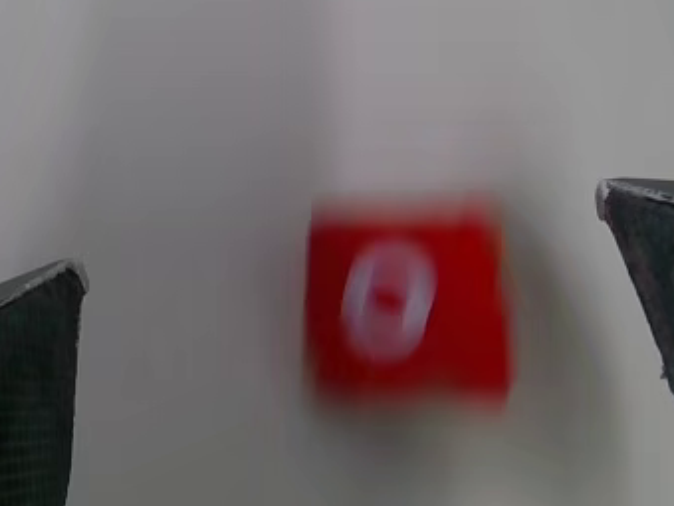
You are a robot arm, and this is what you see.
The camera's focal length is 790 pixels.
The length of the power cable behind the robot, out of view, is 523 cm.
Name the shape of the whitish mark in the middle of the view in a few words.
An oval ring
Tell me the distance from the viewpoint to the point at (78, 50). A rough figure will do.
0.14 m.
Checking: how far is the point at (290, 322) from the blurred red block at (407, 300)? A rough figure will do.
0.02 m.
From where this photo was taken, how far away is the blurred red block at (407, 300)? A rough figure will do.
0.11 m.
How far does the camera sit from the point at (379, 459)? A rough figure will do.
0.11 m.
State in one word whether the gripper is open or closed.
Open
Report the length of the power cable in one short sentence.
The power cable is 523 cm long.
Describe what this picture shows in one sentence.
A blurry red block with a whitish ring-shaped mark sits on a pale surface between two dark gripper fingers.
